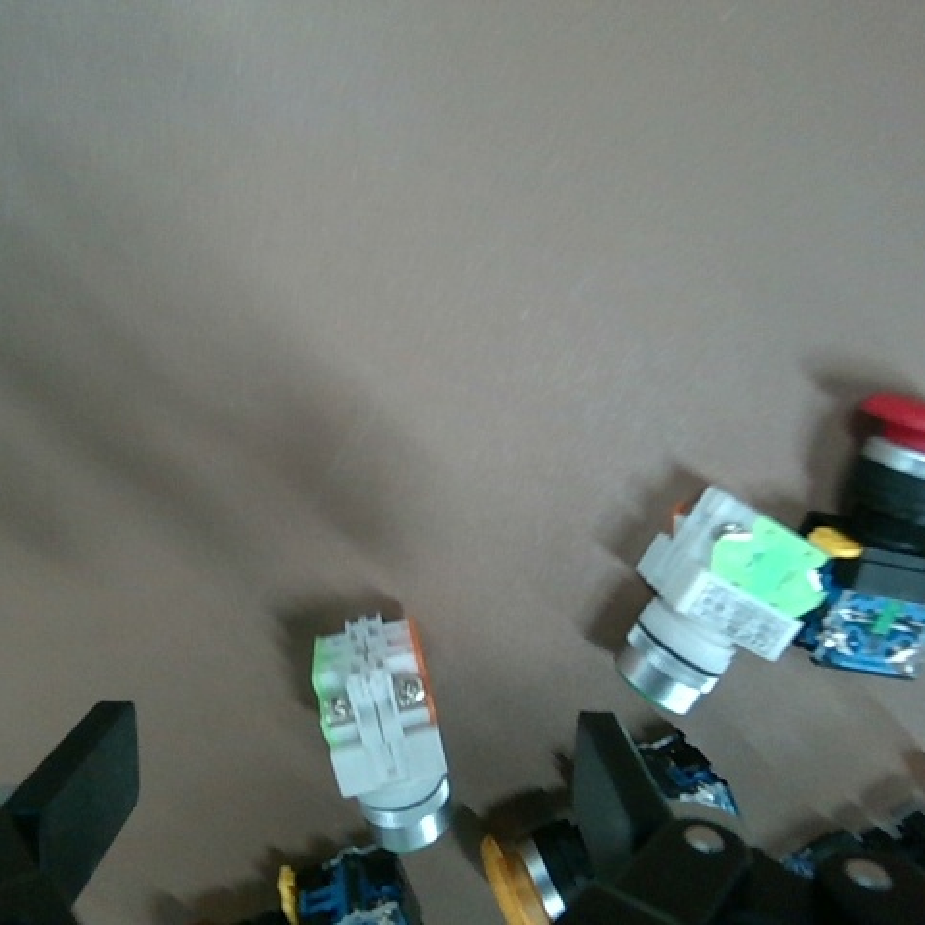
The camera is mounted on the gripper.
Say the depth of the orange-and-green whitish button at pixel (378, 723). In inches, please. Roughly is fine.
8 in

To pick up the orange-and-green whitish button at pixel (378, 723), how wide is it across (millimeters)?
29 mm

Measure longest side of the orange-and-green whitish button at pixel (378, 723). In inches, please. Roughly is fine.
3 in

